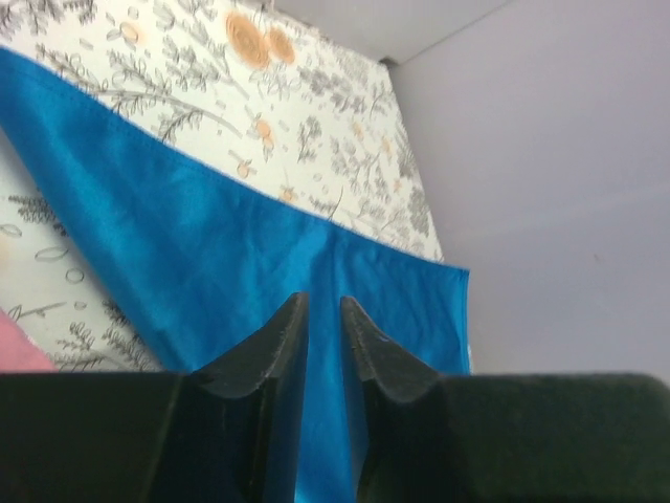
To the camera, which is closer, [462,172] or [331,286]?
[331,286]

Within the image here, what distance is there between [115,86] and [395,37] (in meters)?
0.36

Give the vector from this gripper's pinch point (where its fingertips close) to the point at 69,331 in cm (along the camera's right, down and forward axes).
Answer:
(-9.5, 1.1, 0.3)

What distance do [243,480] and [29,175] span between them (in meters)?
0.15

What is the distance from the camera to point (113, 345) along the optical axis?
16.4 centimetres

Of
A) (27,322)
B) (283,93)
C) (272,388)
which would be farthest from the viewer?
(283,93)

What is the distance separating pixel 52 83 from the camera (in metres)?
0.15

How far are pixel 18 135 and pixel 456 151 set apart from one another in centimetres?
46.9

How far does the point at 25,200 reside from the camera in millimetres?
151

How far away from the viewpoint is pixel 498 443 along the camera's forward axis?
0.098 feet

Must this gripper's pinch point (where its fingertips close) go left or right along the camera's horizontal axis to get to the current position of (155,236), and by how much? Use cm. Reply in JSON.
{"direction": "left", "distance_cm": 7.6}

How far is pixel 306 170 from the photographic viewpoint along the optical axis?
0.997 ft

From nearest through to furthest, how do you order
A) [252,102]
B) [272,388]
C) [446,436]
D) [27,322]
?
[446,436]
[272,388]
[27,322]
[252,102]

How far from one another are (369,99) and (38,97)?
338 millimetres

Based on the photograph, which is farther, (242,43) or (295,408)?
(242,43)

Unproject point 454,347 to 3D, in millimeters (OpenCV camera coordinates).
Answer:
(139, 100, 446)

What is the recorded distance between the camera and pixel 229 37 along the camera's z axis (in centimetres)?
26.9

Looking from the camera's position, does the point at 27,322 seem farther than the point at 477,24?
No

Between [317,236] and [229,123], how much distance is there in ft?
0.31

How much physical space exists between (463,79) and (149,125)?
0.42 metres

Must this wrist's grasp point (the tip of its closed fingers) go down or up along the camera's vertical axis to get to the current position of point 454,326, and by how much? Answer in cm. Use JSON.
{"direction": "down", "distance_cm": 6.2}

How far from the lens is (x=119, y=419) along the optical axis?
31mm

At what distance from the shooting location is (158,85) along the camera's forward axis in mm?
212

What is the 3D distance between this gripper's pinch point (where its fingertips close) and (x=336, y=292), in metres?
0.14

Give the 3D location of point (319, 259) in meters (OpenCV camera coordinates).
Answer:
(-0.005, 0.003, 0.285)

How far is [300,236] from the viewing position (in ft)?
0.90

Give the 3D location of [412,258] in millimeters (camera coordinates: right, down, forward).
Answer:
(86, 3, 412)
